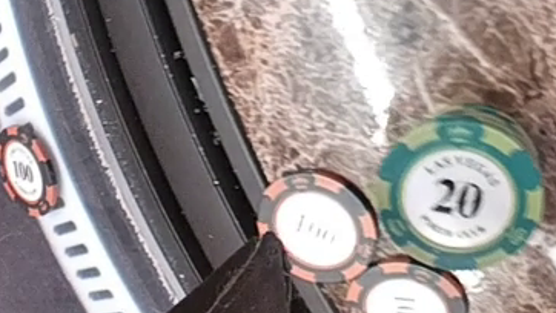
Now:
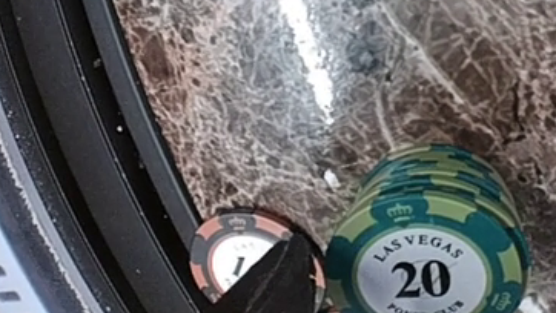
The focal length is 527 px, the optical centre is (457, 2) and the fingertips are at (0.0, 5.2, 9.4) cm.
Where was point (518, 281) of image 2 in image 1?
[536, 220]
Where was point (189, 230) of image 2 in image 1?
[257, 193]
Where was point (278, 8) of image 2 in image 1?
out of view
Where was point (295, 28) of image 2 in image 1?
[346, 11]
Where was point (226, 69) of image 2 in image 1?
[290, 49]
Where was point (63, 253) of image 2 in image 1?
[143, 225]
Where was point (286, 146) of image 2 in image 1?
[341, 112]
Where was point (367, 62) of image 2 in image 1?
[407, 35]
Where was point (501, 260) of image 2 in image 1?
[527, 197]
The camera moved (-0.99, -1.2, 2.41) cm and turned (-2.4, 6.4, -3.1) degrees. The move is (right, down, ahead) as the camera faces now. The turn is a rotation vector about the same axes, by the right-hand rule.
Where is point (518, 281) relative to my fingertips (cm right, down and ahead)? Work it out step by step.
Same point in image 1: (536, 220)
Lens distortion: too large to triangulate
Depth by eye ≈ 9.4 cm
Right of the camera ≈ 1.2 cm
Down from the camera ≈ 5.5 cm
From the fingertips = (right, down, depth) − fingertips = (1.2, 5.5, 9.4) − (0.0, 5.2, 9.4) = (1.2, 0.3, 0.0) cm
Between the fingers? yes
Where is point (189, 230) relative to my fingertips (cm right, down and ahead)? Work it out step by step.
Same point in image 1: (257, 193)
Lens distortion: too large to triangulate
Depth by eye ≈ 12.4 cm
Right of the camera ≈ -7.5 cm
Down from the camera ≈ 6.4 cm
From the fingertips = (right, down, depth) − fingertips = (-7.5, 6.4, 12.4) − (0.0, 5.2, 9.4) = (-7.5, 1.2, 3.0) cm
Between the fingers? no
